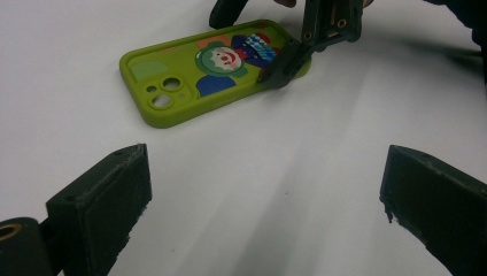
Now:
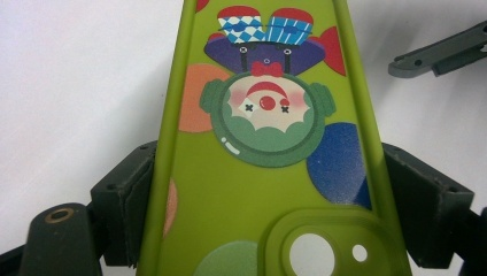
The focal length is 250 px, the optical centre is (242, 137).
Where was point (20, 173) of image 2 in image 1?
out of view
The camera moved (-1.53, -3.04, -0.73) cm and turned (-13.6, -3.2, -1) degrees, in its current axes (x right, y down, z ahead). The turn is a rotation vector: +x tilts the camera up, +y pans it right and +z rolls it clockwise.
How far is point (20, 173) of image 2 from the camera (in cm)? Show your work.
Same point in image 1: out of view, so can't triangulate
Depth ≈ 15.2 cm
